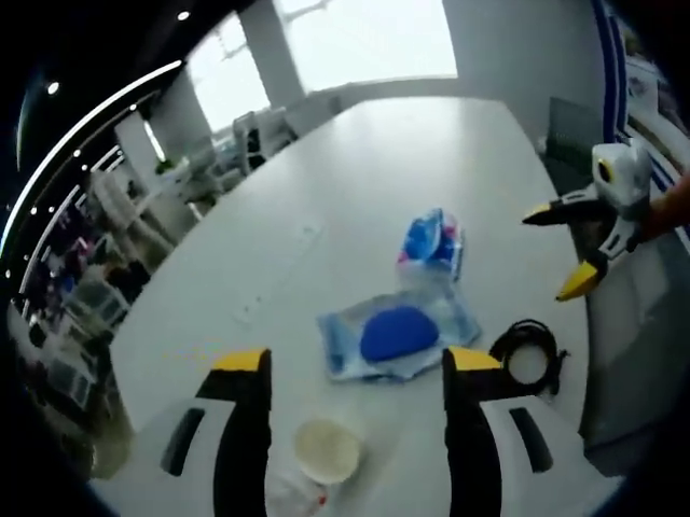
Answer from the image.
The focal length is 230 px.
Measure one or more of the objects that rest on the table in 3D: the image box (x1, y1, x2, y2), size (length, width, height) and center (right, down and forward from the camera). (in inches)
blue wet wipes pack: [317, 285, 480, 381], [8.3, 4.9, 0.9], [2.9, 4.2, 11.8] in

